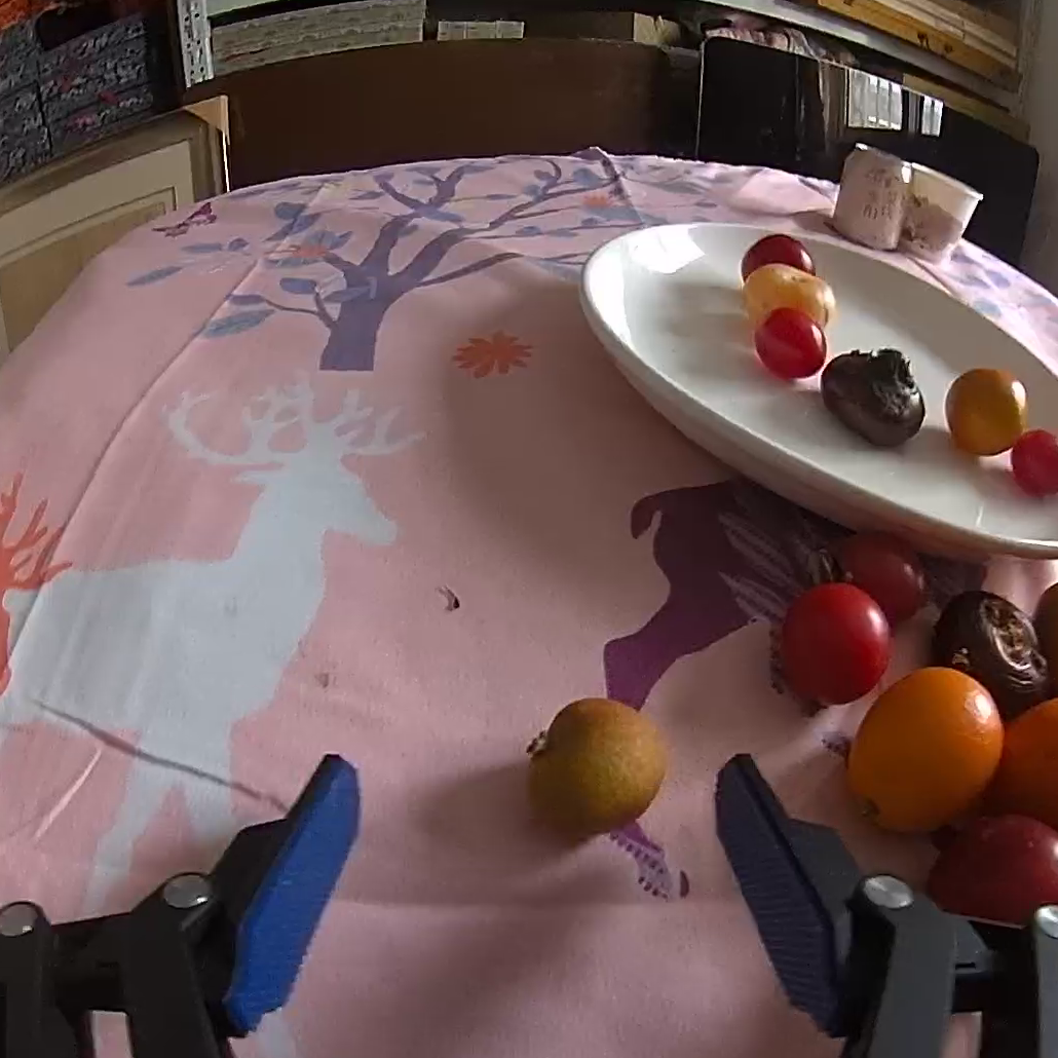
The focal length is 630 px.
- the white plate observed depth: 26.8cm
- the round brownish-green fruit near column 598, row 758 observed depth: 11.9cm
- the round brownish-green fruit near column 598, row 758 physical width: 2.6cm
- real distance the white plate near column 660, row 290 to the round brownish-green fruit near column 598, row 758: 23.8cm
